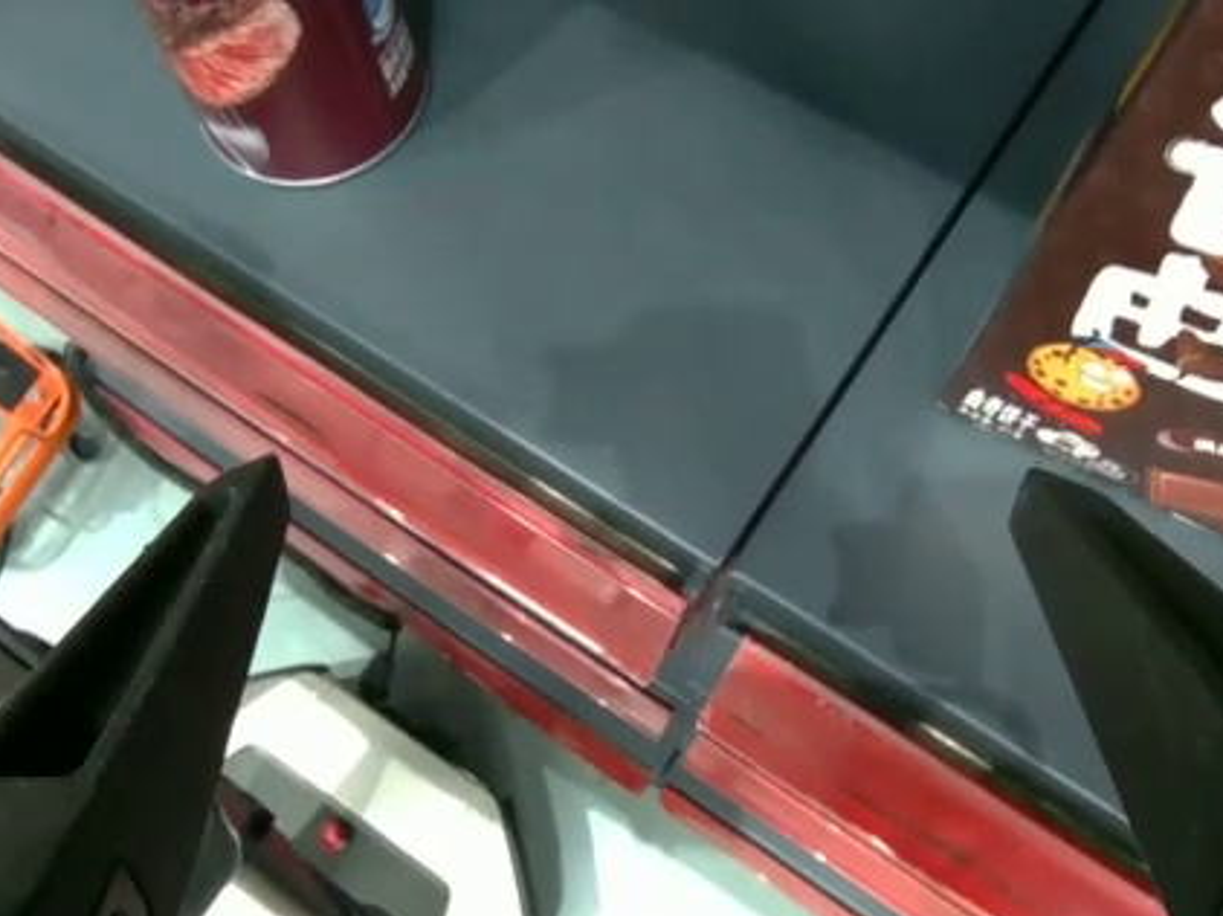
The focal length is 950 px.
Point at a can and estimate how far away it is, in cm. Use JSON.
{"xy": [299, 71], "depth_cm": 22.6}
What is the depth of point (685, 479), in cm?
23.7
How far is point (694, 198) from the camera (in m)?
0.255
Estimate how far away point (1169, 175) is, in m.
0.157
